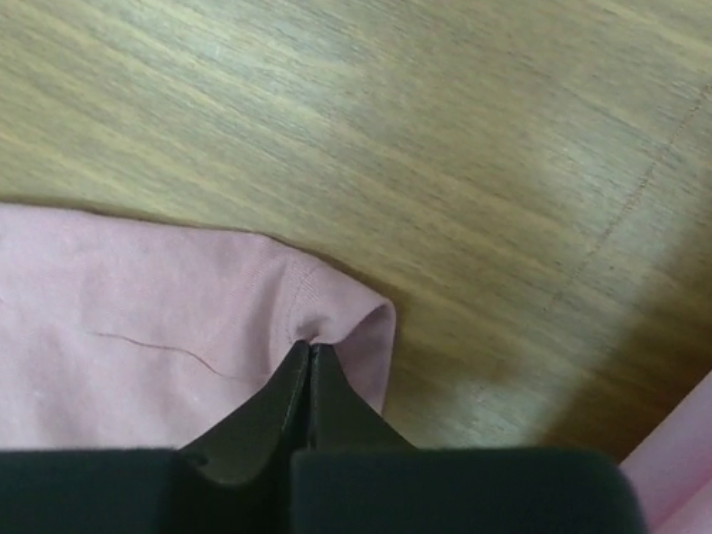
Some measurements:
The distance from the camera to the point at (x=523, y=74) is 13.4cm.
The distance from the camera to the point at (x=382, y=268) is 15.1cm.
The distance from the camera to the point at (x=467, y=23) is 13.3cm.
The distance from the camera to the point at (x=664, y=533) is 10.6cm.
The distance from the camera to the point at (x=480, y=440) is 15.7cm.
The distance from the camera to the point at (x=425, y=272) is 14.9cm.
